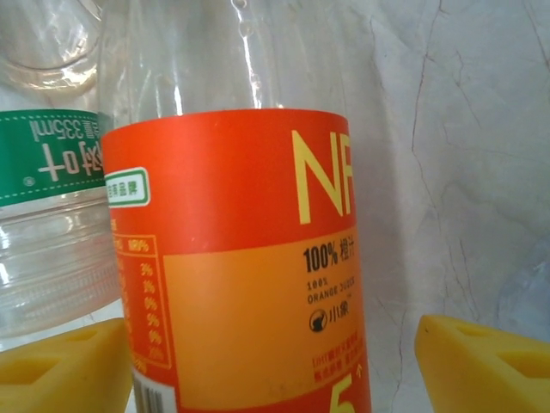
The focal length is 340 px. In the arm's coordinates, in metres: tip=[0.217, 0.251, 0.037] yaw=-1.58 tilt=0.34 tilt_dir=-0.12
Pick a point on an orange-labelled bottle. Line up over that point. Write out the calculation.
Orange-labelled bottle: pixel (249, 259)
Going straight down, the gripper lands at: (276, 335)
Gap right in the image ≈ -0.006 m
Gap up in the image ≈ 0.031 m
Image right, in the arm's axes = (cos(yaw), sin(yaw)) = (cos(-1.58), sin(-1.58)) = (-0.009, -1.000)
Image up, in the arm's axes = (-sin(yaw), cos(yaw)) = (1.000, -0.009)
Move = gap right × image right + gap up × image up = -0.006 × (-0.009, -1.000) + 0.031 × (1.000, -0.009) = (0.031, 0.006) m
New position = tip + move = (0.217, 0.251) + (0.031, 0.006) = (0.248, 0.257) m
Distance to move = √(0.031² + 0.006²) = 0.032 m
Lined up before the move (within 0.02 m)? 0.032 ≥ 0.02, so no
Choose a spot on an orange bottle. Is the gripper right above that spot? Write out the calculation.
Orange bottle: pixel (249, 284)
Going straight down, the gripper lands at: (276, 335)
Gap right in the image ≈ -0.006 m
Gap up in the image ≈ 0.027 m
Image right, in the arm's axes = (cos(yaw), sin(yaw)) = (cos(-1.58), sin(-1.58)) = (-0.009, -1.000)
Image up, in the arm's axes = (-sin(yaw), cos(yaw)) = (1.000, -0.009)
Move = gap right × image right + gap up × image up = -0.006 × (-0.009, -1.000) + 0.027 × (1.000, -0.009) = (0.027, 0.006) m
New position = tip + move = (0.217, 0.251) + (0.027, 0.006) = (0.244, 0.257) m
Distance to move = √(0.027² + 0.006²) = 0.028 m
Lined up (within 0.02 m)? 0.028 ≥ 0.02, so no
